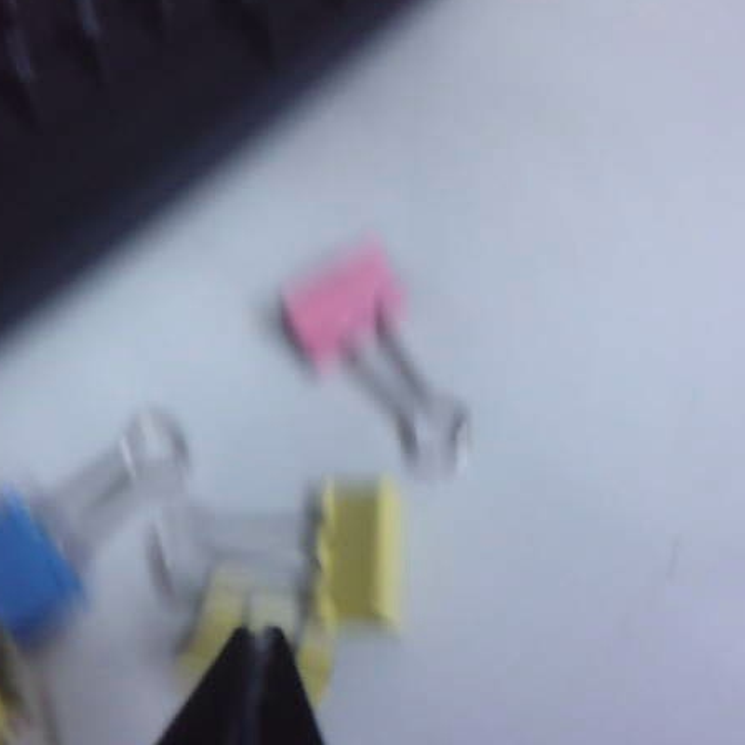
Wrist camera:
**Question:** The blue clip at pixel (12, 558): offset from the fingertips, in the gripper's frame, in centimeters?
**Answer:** Left: 5.4 centimeters, down: 2.8 centimeters and forward: 4.4 centimeters.

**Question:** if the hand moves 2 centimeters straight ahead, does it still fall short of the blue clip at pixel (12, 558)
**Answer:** Yes.

